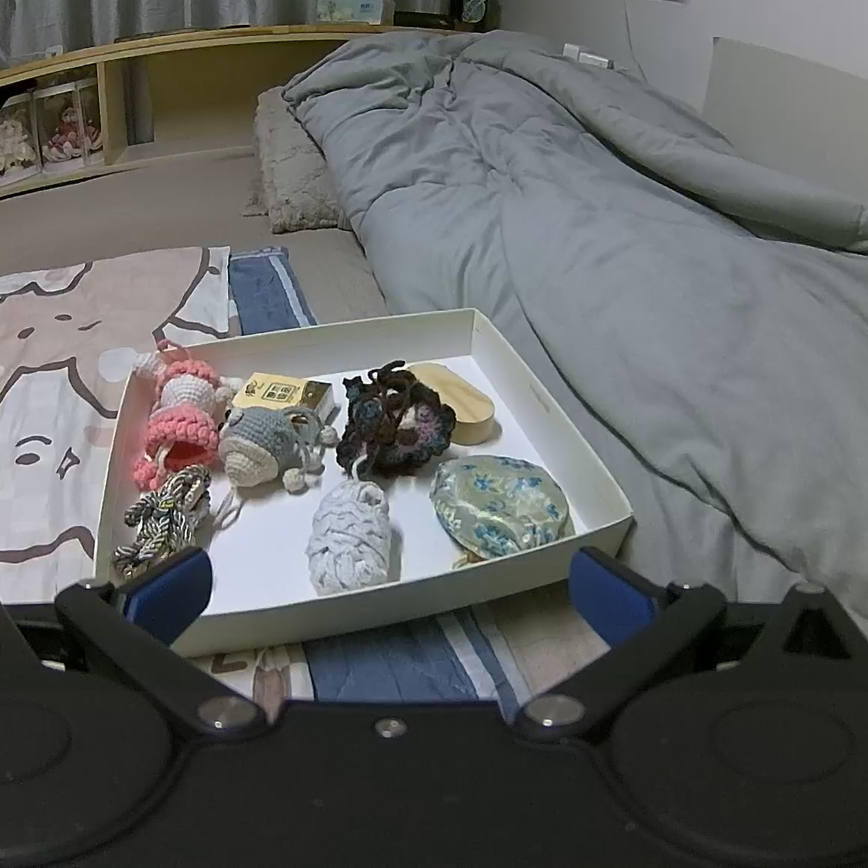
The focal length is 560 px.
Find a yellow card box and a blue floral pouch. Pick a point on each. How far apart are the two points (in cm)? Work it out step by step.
Yellow card box: pixel (277, 391), depth ~ 43.7 cm
Blue floral pouch: pixel (497, 507), depth ~ 33.3 cm
Offset in the image plane ~ 17.3 cm
Depth offset = 43.7 - 33.3 = 10.4 cm
Straight-line distance = sqrt(offset in the image plane**2 + depth offset**2) = sqrt(17.3**2 + 10.4**2) = 20.2 cm
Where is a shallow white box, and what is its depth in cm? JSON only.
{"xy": [339, 351], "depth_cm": 49.6}
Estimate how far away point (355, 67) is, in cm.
78.2
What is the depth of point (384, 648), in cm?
30.0
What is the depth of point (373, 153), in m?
0.728
